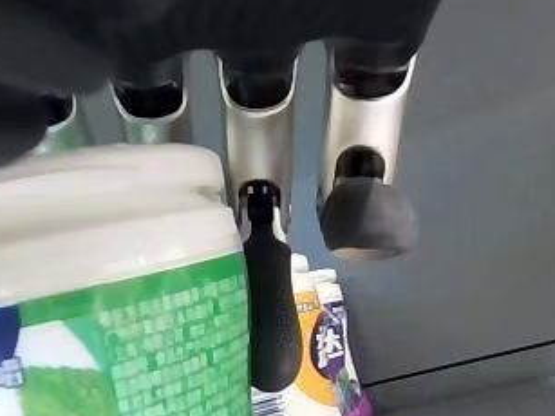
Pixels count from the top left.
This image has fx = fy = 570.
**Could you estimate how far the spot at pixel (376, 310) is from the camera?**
roughly 30.4cm

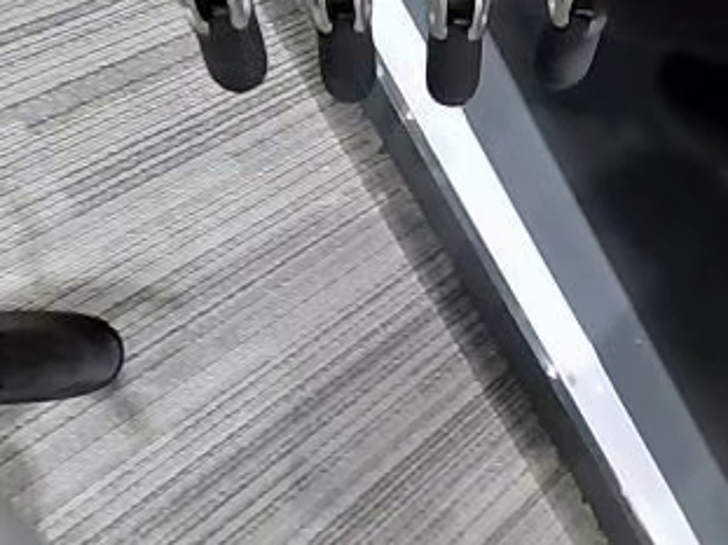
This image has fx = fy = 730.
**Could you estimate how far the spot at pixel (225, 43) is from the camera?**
roughly 15.6cm

